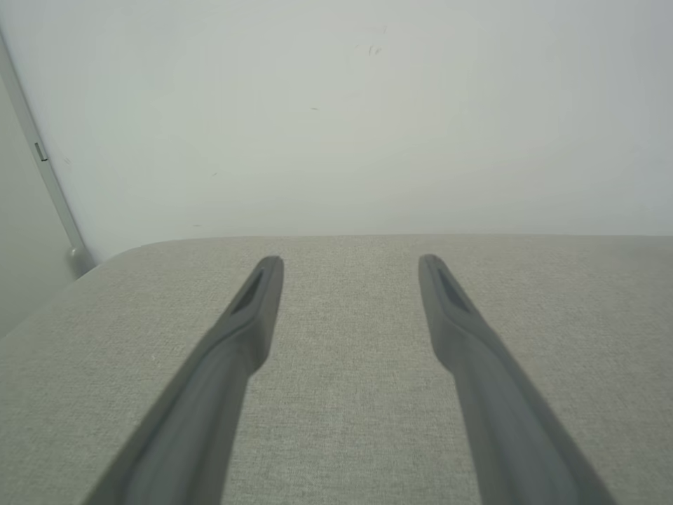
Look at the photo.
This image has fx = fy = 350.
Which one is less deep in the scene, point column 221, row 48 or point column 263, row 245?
Point column 263, row 245.
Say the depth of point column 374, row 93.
Approximately 23.5 inches.
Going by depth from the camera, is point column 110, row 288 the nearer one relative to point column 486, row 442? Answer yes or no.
No.
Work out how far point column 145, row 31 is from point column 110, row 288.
Approximately 18.1 inches.
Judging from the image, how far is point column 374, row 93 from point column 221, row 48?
Approximately 10.8 inches.
